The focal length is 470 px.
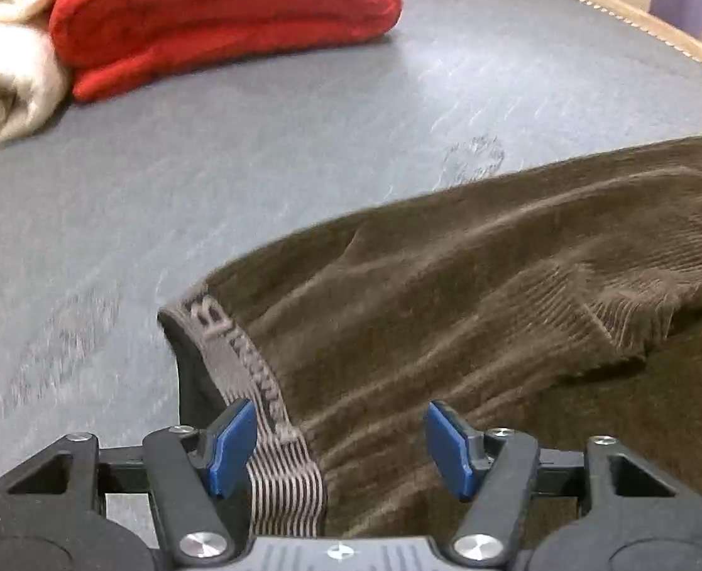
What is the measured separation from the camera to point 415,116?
1.793 ft

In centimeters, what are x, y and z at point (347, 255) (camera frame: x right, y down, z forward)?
(-0.2, -2.2, 34.3)

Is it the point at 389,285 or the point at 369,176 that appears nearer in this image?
the point at 389,285

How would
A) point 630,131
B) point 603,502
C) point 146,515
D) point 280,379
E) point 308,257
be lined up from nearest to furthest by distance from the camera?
point 603,502 → point 146,515 → point 280,379 → point 308,257 → point 630,131

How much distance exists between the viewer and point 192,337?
0.923 ft

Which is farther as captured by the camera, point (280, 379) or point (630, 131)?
point (630, 131)

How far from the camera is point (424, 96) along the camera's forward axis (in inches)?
23.18

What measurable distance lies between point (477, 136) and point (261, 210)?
10.48 inches

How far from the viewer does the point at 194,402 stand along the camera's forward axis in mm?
267

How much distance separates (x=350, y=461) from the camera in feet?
0.754

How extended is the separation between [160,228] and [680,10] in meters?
1.506

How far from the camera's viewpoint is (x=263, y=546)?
0.196 feet

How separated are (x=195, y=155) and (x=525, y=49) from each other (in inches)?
25.11

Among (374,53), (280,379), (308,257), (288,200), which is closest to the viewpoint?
(280,379)

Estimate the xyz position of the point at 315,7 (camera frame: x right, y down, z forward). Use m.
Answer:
(-0.053, -0.445, 0.656)

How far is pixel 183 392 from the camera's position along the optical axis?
277 millimetres

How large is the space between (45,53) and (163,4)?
19.5 centimetres

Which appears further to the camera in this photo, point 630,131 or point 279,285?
point 630,131

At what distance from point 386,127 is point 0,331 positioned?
17.97 inches

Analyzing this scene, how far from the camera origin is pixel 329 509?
21.4cm

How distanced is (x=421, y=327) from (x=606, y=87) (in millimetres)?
641

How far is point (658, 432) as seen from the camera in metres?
0.227

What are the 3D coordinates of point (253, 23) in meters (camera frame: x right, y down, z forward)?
(-0.151, -0.417, 0.651)
